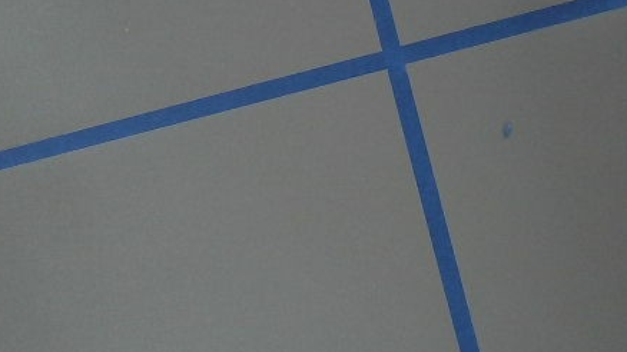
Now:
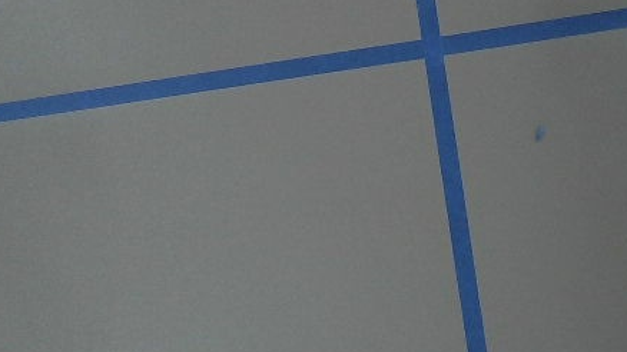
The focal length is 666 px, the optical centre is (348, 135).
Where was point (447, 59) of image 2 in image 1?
[409, 67]
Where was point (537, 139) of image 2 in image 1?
[505, 136]
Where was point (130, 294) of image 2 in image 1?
[124, 330]
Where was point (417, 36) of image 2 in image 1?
[377, 48]
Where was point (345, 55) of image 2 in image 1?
[309, 73]
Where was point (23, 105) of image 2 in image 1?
[0, 156]
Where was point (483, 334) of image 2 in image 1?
[473, 332]
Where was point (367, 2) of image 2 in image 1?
[325, 19]
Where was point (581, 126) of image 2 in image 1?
[547, 119]
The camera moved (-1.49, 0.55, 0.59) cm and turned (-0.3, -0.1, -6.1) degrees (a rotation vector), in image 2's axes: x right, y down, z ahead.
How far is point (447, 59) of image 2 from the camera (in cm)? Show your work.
In image 1: (409, 67)
Lens distortion: small
Without the rotation = (409, 67) rotated by (0.3, 0.1, 6.1) degrees = (417, 70)
Shift in x = 417 - 447 = -30 px
Pixels from centre = 417 - 348 = 69 px
Depth = (focal length * move right - pixels from centre * move ahead) / shift = (666 * (-1.49) - 69 * 0.59) / (-30) = (-992.34 - 40.71) / (-30) = -1033.05 / (-30) = 34.4 cm
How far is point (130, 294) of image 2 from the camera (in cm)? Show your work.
In image 1: (124, 330)
Lens distortion: small
Without the rotation = (124, 330) rotated by (0.3, 0.1, 6.1) degrees = (106, 301)
Shift in x = 106 - 130 = -24 px
Pixels from centre = 106 - 348 = -242 px
Depth = (focal length * move right - pixels from centre * move ahead) / shift = (666 * (-1.49) - (-242) * 0.59) / (-24) = (-992.34 - (-142.78)) / (-24) = -849.56 / (-24) = 35.4 cm
